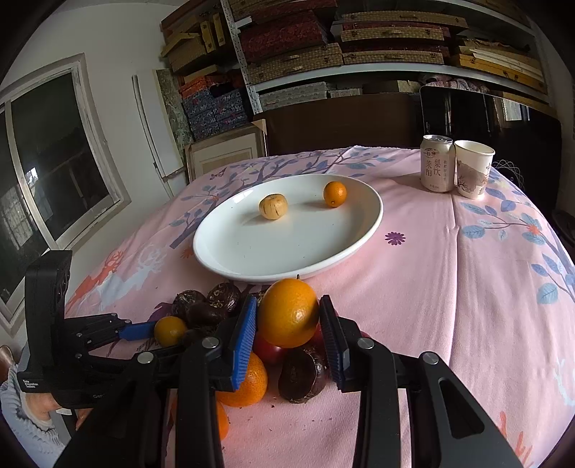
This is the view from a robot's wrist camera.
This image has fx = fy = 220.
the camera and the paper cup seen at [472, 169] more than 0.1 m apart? Yes.
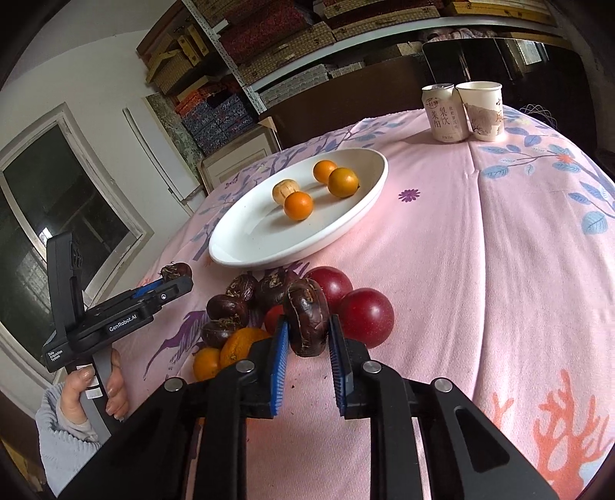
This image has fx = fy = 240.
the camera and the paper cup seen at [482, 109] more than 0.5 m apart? No.
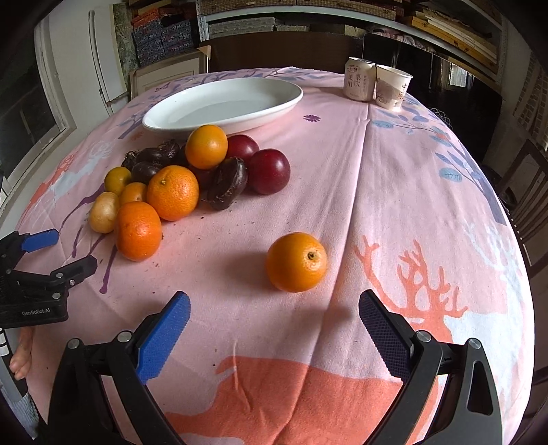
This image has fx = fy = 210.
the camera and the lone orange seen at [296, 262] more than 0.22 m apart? No.
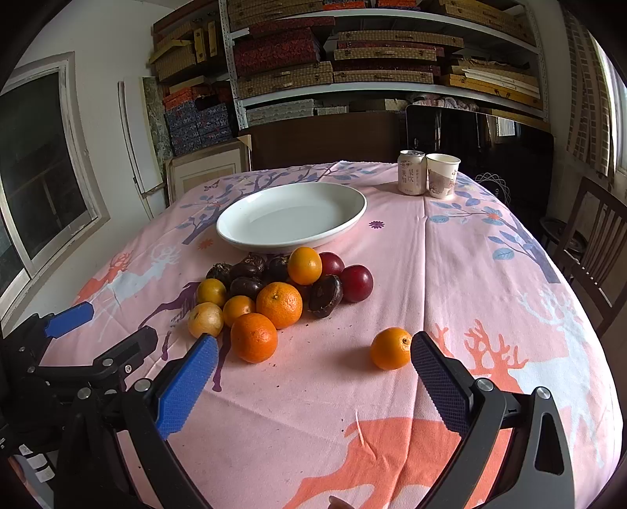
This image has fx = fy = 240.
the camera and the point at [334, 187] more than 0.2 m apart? Yes.
